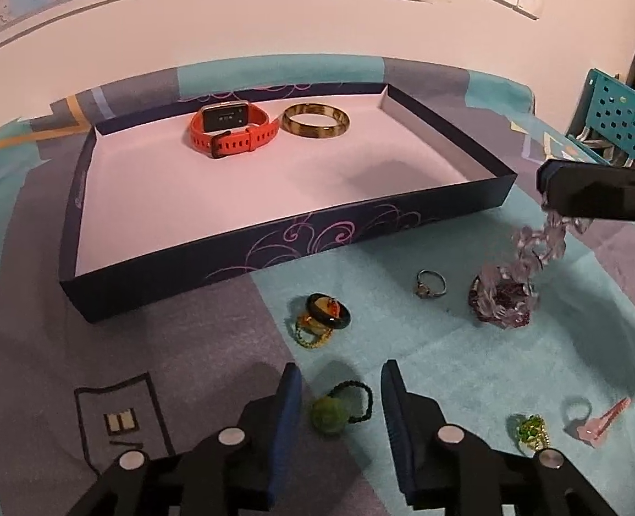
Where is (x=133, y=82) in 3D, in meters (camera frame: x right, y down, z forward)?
(-0.191, -0.184, 0.279)

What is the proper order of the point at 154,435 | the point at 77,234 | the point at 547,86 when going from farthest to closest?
the point at 547,86
the point at 77,234
the point at 154,435

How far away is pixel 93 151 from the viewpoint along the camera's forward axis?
0.218 meters

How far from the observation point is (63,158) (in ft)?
0.801

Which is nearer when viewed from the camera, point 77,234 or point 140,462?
point 140,462

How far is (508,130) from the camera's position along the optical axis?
0.383 m

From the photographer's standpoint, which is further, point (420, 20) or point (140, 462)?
point (420, 20)

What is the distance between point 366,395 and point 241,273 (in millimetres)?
86

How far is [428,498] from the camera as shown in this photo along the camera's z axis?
0.062 meters

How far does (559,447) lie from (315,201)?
0.203 metres

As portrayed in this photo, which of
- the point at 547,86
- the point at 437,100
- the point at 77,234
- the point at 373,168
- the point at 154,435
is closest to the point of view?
the point at 154,435

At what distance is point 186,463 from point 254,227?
106 mm

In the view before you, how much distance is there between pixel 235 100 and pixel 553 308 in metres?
0.302

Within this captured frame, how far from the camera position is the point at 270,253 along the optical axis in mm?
168

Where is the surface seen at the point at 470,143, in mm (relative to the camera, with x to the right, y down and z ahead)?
(129, -100, 258)

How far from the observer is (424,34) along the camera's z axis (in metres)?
0.390

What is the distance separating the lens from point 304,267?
0.179 m

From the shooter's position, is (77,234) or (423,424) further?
(77,234)

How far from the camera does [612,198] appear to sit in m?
0.082

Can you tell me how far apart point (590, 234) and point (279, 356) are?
29.4 cm

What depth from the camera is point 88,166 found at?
0.202 metres

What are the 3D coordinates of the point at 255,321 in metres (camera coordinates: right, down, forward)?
(-0.029, 0.029, 0.154)

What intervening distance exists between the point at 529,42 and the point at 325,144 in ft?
1.749
